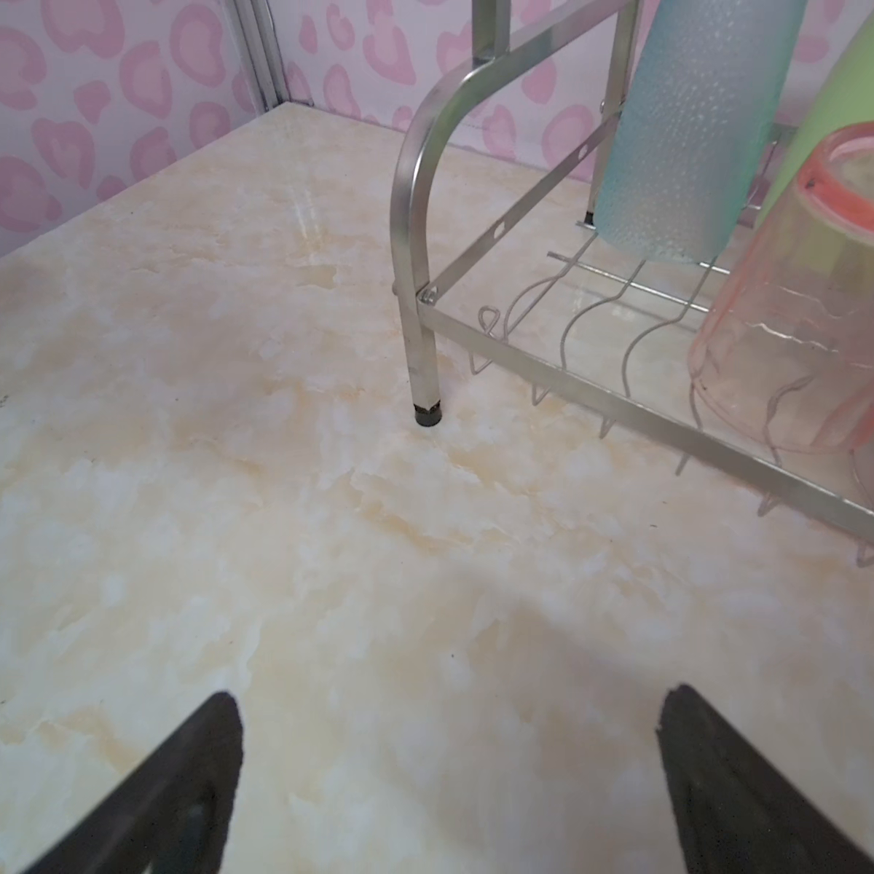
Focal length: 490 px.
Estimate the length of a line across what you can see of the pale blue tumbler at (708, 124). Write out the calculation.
Actual span ≈ 7.0 cm
Edges: (627, 99), (767, 142)
Span in the image = √((767 - 627)² + (142 - 99)²) = 146 px
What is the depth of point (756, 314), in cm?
18.5
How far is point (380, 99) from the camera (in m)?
0.556
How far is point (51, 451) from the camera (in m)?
0.296
